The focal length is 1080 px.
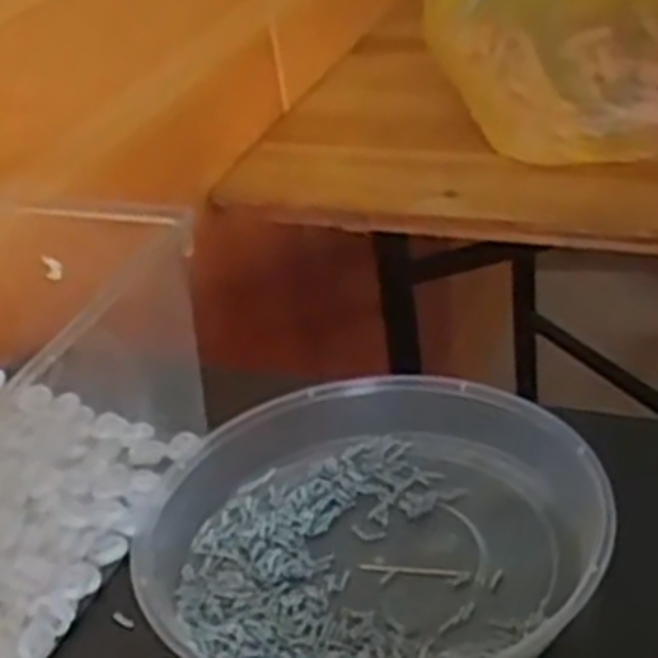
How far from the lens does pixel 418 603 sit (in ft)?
1.709

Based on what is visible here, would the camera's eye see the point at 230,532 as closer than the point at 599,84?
Yes

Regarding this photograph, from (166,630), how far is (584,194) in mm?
582

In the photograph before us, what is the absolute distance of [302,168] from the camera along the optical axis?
1.063 metres

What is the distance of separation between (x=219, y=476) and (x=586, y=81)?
51.8 centimetres

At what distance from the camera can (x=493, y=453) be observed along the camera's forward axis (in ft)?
2.015

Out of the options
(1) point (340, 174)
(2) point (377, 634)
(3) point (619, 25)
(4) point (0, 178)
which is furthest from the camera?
(1) point (340, 174)

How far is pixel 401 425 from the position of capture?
633 millimetres

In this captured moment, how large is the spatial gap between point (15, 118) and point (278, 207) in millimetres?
279

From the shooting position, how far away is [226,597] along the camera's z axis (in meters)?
0.535

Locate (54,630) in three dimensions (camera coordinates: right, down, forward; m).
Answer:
(-0.136, 0.150, 0.529)

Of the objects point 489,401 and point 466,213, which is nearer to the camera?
point 489,401

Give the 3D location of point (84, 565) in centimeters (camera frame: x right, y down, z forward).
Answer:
(-12.8, 12.5, 56.6)

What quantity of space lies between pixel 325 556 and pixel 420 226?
45.1cm

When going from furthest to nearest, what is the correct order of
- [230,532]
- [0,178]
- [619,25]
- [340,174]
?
[340,174]
[619,25]
[0,178]
[230,532]

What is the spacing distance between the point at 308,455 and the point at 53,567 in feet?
0.514

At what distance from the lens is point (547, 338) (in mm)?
1751

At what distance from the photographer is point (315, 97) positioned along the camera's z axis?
1229 millimetres

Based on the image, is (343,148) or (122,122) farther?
(343,148)

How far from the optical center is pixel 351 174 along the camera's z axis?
103.7 centimetres

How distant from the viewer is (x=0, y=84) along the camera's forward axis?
0.768 meters

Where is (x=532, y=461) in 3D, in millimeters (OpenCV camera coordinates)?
(114, 74, 594)
